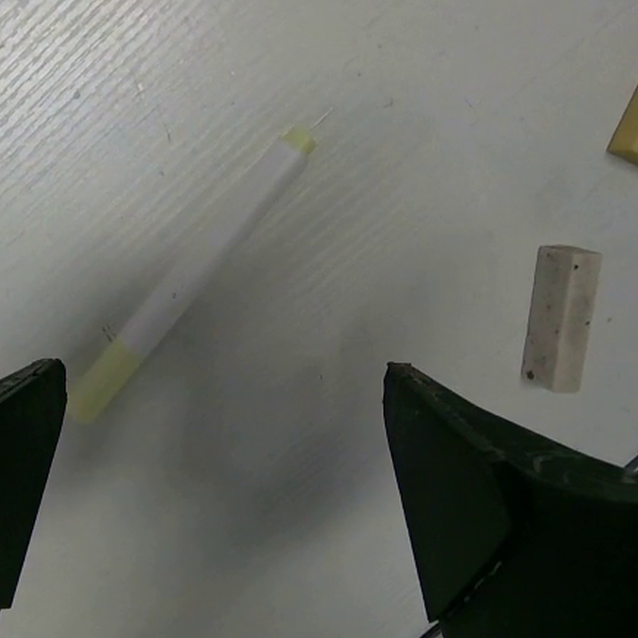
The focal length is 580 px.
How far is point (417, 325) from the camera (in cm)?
21.9
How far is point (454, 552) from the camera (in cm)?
9.9
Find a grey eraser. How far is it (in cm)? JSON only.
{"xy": [567, 268], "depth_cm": 20.6}
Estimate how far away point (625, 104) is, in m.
0.21
